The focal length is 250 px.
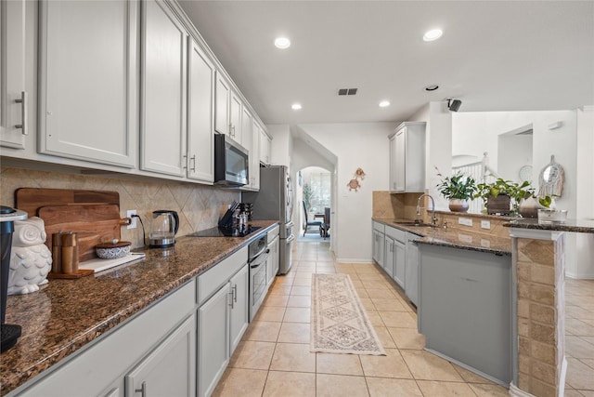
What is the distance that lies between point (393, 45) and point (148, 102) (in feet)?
7.27

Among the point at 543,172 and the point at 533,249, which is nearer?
the point at 533,249

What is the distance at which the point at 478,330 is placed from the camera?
1724 millimetres

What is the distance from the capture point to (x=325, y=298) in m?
3.04

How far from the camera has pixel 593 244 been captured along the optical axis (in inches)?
151

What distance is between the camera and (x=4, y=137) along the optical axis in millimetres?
723

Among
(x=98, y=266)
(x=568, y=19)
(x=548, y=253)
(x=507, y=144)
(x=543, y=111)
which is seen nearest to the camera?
(x=98, y=266)

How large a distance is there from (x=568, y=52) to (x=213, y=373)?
412 cm

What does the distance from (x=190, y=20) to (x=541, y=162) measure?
588cm

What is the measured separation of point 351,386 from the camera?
1650mm

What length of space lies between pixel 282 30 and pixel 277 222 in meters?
2.30

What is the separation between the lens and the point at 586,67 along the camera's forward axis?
2711 millimetres

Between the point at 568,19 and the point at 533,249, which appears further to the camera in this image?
the point at 568,19

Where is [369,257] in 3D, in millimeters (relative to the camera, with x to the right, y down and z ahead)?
(1405, 1127, 4793)

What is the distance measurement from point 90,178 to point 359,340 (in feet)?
7.52

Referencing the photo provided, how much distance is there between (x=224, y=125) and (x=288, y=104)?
1.81 metres

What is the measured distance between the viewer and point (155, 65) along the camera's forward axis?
4.54ft

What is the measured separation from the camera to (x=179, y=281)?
3.41ft

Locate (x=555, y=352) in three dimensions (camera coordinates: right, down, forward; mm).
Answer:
(1480, 882, 1424)

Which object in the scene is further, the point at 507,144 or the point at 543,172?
the point at 507,144

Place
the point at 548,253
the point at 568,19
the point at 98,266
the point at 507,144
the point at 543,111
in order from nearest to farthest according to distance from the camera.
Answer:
the point at 98,266
the point at 548,253
the point at 568,19
the point at 543,111
the point at 507,144

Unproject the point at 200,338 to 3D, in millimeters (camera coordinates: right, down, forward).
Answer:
(-490, 707, 1255)

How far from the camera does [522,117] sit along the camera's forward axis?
5.00 m
